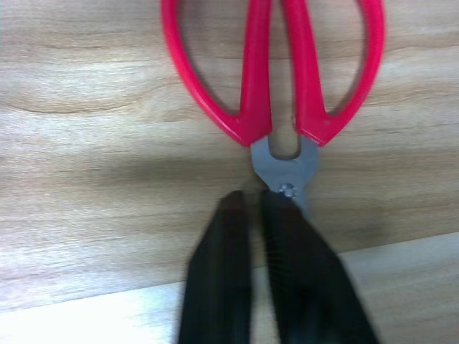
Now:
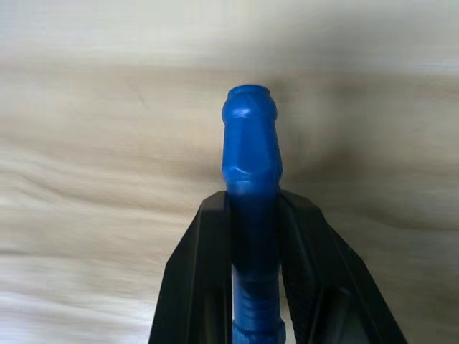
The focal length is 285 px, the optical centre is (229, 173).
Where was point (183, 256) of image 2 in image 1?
on the gripper
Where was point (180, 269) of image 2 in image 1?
on the gripper
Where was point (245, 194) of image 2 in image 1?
moved
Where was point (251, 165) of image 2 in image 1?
moved
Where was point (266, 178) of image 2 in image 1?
moved
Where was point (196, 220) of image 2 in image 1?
on the gripper
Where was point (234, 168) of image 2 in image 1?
moved
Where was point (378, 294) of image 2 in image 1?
on the gripper
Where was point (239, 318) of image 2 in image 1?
out of view
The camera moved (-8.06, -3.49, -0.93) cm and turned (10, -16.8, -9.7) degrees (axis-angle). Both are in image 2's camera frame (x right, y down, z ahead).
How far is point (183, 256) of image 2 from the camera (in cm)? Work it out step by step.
In image 1: it moves with the camera, so can't triangulate
Depth ≈ 6.7 cm
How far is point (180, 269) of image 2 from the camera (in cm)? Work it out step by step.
In image 1: it moves with the camera, so can't triangulate
Depth ≈ 6.5 cm
